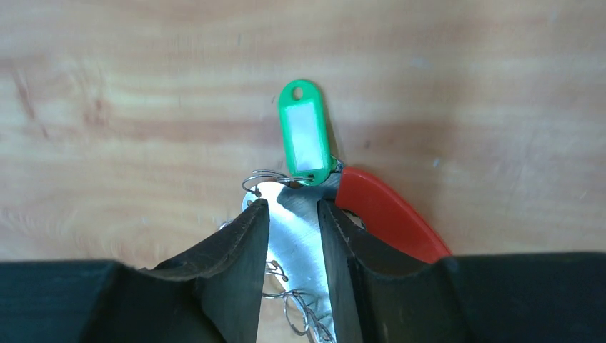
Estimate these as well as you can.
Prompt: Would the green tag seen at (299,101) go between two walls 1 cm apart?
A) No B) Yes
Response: A) No

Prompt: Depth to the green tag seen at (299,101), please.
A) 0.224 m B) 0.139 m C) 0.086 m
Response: B) 0.139 m

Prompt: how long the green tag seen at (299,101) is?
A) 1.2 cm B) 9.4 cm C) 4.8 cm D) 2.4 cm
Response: C) 4.8 cm

